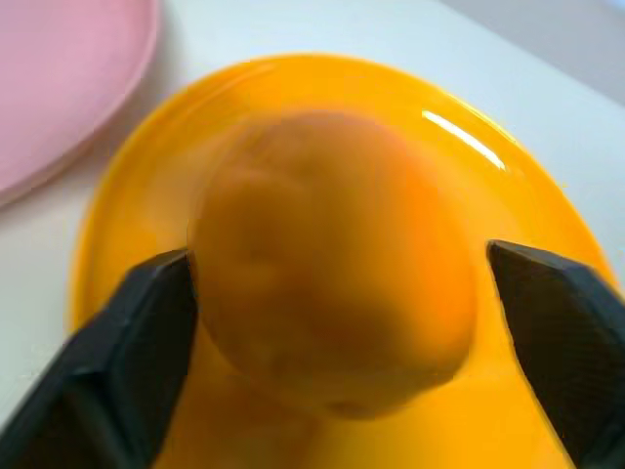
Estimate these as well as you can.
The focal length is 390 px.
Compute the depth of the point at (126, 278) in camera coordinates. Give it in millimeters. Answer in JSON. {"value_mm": 73}
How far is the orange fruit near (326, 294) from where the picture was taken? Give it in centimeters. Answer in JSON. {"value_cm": 7.6}
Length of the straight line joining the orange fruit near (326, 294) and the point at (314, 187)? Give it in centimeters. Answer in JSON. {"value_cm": 2.3}
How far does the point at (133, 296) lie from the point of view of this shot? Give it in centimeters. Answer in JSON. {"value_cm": 6.8}
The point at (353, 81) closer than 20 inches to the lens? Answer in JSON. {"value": true}
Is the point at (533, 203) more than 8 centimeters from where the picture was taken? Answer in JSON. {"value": true}
